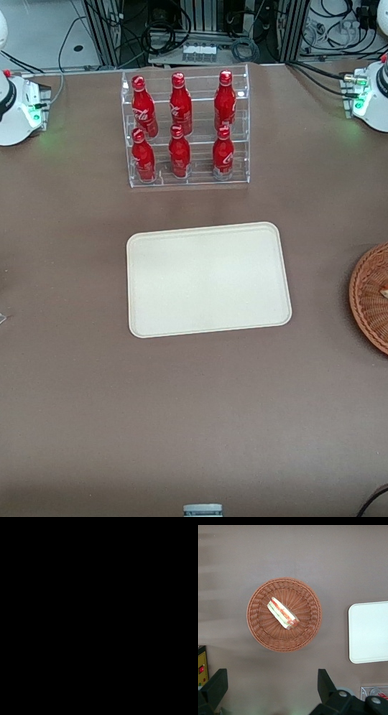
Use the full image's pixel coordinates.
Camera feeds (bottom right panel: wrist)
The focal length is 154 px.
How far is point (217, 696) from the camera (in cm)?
12.2
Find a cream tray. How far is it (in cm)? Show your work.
Location: (378, 632)
Endpoints: (377, 602), (382, 660)
Apparent size = √((382 - 377)² + (660 - 602)²) = 58 px
Actual size ≈ 25.2 cm
Distance from the camera = focal length · actual size / apparent size = 154 · 25.2 / 58 = 66.9 cm
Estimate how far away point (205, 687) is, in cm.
11.1
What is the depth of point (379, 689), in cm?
67.3
